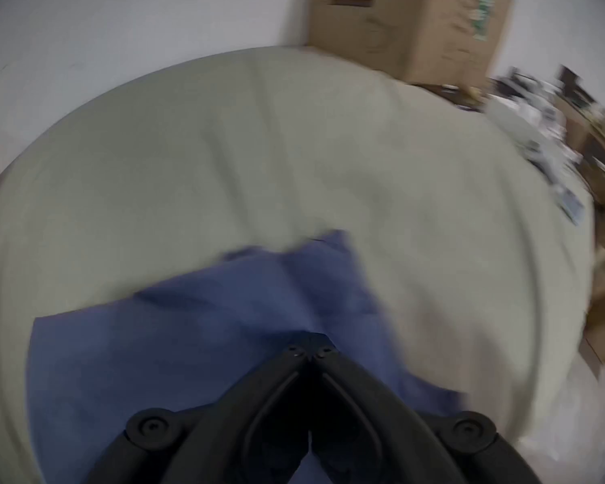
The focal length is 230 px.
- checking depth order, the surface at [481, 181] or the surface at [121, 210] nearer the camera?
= surface at [121, 210]
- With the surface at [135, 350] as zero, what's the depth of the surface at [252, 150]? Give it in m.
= 0.112
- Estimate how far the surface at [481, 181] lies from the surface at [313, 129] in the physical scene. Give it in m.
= 0.232
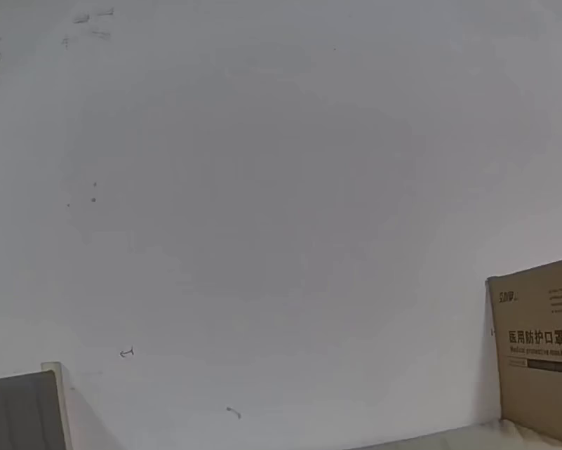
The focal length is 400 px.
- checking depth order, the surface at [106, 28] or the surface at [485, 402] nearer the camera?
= surface at [485, 402]
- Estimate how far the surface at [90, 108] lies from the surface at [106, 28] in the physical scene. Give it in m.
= 0.430
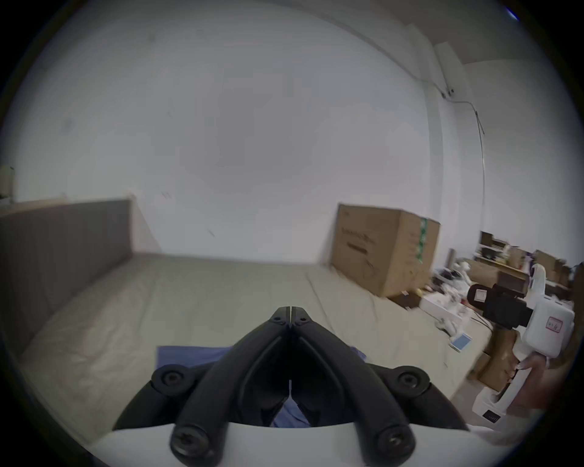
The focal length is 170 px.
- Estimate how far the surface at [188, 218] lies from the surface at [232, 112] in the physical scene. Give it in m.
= 0.800
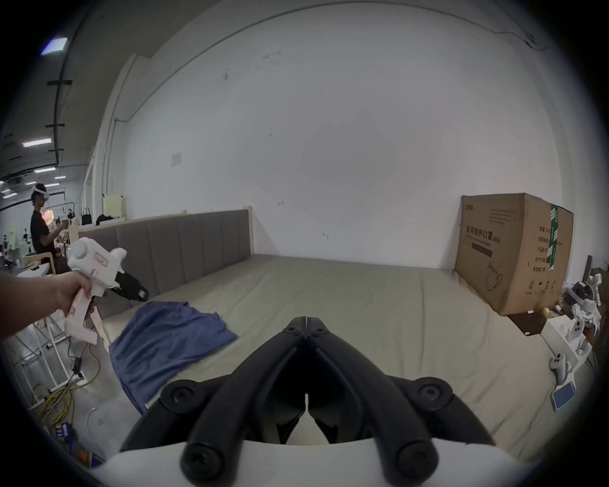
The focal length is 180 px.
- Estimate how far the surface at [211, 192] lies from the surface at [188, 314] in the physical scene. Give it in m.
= 1.280
